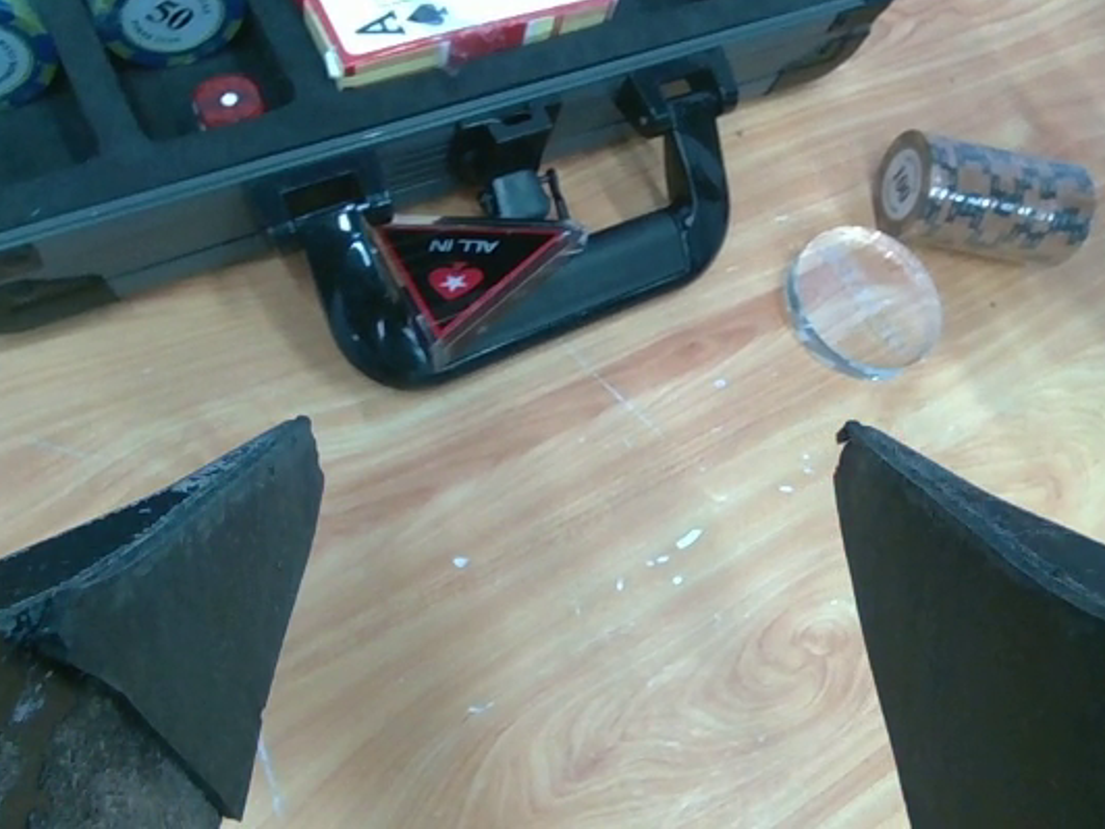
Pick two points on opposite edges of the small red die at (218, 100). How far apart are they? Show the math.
Actual span ~ 1.8 cm
Opposite edges: (194, 107), (260, 91)
Span in pixels = sqrt((260 - 194)**2 + (107 - 91)**2) = 68 px
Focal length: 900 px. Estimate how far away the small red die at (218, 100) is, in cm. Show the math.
Distance from the camera = focal length * actual span / span in pixels = 900 * 1.8 / 68 = 23.8 cm
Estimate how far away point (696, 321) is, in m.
0.309
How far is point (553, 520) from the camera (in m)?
0.269
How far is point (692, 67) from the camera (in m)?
0.288
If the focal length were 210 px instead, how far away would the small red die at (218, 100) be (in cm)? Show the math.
Distance from the camera = focal length * actual span / span in pixels = 210 * 1.8 / 68 = 5.6 cm
